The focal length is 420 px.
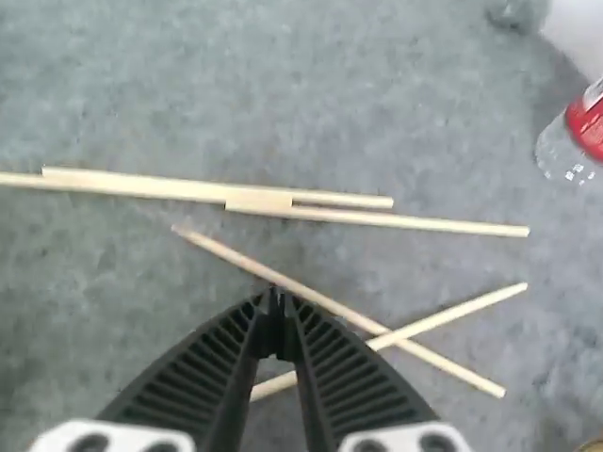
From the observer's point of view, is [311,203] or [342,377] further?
[311,203]

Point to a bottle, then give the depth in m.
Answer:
[576,141], 0.286 m

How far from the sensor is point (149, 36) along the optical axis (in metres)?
0.294

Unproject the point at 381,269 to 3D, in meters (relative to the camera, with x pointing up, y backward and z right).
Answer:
(-0.025, -0.246, 0.041)

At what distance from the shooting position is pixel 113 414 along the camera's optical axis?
7.8 cm

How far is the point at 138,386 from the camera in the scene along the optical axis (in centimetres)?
8.6

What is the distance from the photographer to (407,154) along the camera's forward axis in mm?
292

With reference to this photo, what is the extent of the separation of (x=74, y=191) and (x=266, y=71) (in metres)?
0.150

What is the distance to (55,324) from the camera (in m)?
0.196

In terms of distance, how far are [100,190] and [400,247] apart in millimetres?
173

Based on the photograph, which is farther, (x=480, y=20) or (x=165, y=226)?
(x=480, y=20)

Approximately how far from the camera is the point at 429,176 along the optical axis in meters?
0.287

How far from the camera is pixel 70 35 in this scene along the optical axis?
0.916ft

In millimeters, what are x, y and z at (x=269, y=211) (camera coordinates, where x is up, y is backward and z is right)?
(9, -244, -24)

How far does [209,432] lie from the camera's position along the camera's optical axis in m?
0.078

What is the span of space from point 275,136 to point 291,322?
0.180 m

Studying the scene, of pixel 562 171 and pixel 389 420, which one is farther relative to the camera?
pixel 562 171

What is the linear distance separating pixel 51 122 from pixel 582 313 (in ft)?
1.101
